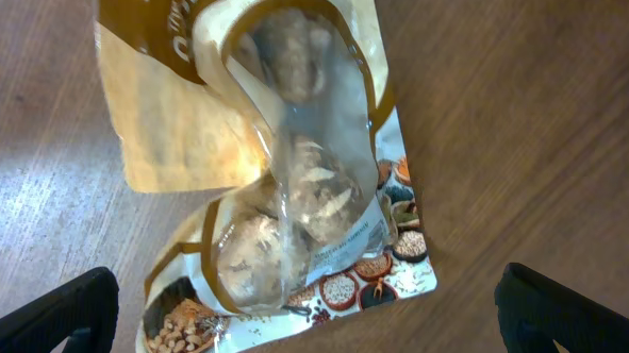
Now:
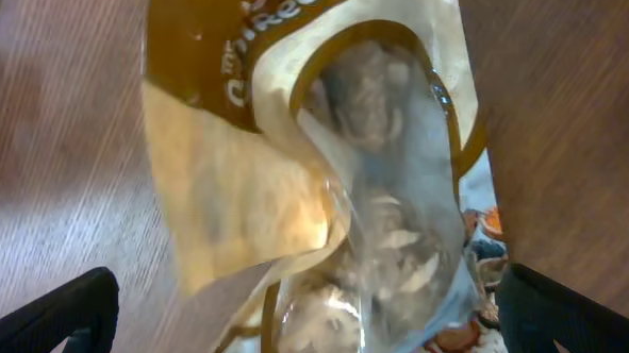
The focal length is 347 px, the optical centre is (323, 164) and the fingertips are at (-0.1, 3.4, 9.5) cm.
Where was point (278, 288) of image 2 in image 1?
[217, 215]
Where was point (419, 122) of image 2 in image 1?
[341, 83]
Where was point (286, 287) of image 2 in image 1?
[224, 215]
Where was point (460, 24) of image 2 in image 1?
[372, 1]
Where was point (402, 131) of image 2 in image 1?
[326, 89]
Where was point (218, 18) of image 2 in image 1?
out of view
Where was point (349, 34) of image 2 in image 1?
[273, 0]
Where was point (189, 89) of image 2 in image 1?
[139, 39]
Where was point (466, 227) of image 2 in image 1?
[380, 173]
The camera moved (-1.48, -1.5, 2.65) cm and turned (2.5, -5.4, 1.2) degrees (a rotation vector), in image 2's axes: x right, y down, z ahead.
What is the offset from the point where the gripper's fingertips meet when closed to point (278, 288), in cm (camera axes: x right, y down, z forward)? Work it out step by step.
Same point in image 1: (217, 215)
Lens distortion: small
With the camera's turn undone = (217, 215) rotated by (-2.5, 5.4, -1.2) degrees = (252, 231)
Parallax in y = 231 − 288 = -57 px
Pixels from centre = 231 − 164 = 67 px
Depth = (focal length × move down − pixels from centre × move ahead) / parallax = (347 × (-1.5) − 67 × 2.65) / (-57) = (-520.5 − 177.55) / (-57) = -698.05 / (-57) = 12.2 cm
Right of the camera = (x − centre x) × depth / focal length = (278 − 323) × 12.2 / 347 = -1.6 cm
Down from the camera = (y − centre y) × depth / focal length = (288 − 164) × 12.2 / 347 = 4.4 cm
From the fingertips = (right, down, depth) − fingertips = (-1.6, 4.4, 12.2) − (-0.1, 3.4, 9.5) = (-1.5, 1.0, 2.7) cm
If I closed now, would that point be between the fingertips? no
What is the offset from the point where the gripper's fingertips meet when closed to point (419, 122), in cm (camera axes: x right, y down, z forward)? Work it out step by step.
Same point in image 1: (341, 83)
Lens distortion: small
With the camera's turn undone = (341, 83) rotated by (-2.5, 5.4, -1.2) degrees = (372, 97)
Parallax in x = 372 − 419 = -47 px
Pixels from centre = 372 − 323 = 49 px
Depth = (focal length × move right − pixels from centre × move ahead) / parallax = (347 × (-1.48) − 49 × 2.65) / (-47) = (-513.56 − 129.85) / (-47) = -643.41 / (-47) = 13.7 cm
Right of the camera = (x − centre x) × depth / focal length = (419 − 323) × 13.7 / 347 = 3.8 cm
Down from the camera = (y − centre y) × depth / focal length = (122 − 164) × 13.7 / 347 = -1.7 cm
From the fingertips = (right, down, depth) − fingertips = (3.8, -1.7, 13.7) − (-0.1, 3.4, 9.5) = (3.9, -5.1, 4.2) cm
If I closed now, would that point be between the fingertips? no
